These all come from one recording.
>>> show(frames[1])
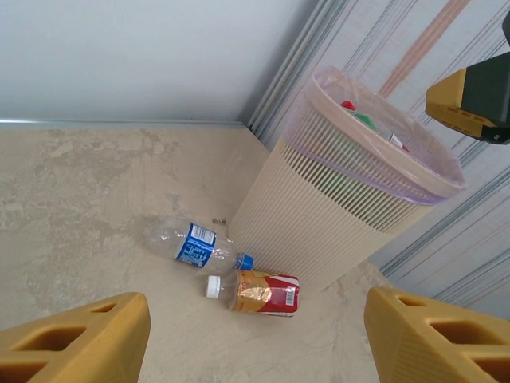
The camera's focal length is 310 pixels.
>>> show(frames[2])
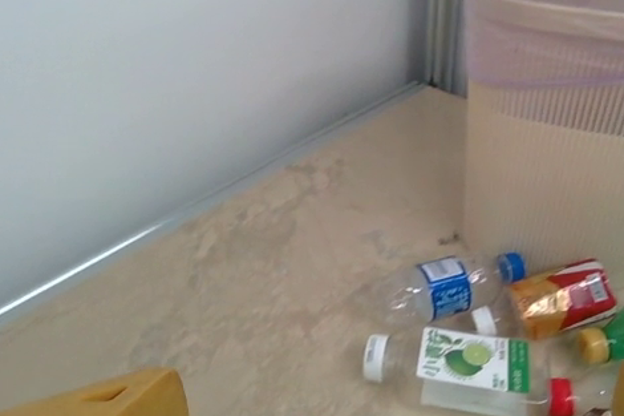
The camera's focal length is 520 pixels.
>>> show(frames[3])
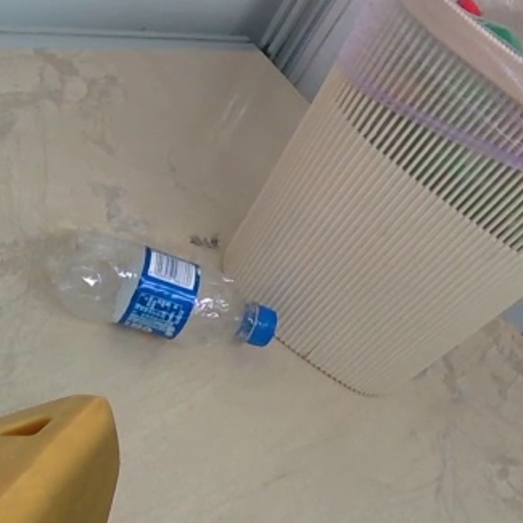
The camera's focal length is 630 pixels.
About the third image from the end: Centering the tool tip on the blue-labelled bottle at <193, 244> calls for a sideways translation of 3.3 in left.
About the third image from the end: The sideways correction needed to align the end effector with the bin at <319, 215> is 3.5 in right.
